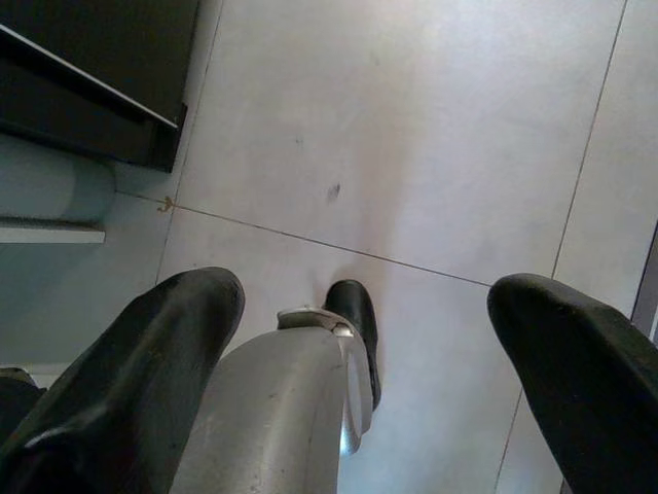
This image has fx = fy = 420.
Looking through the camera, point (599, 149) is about 0.553 m away.
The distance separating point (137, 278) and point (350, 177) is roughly 0.374 m.
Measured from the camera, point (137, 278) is 0.659 m away.
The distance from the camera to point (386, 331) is 0.599 m.
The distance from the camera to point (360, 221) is 0.596 m.
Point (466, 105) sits 0.570 m from the camera.
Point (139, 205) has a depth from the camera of 0.648 m.
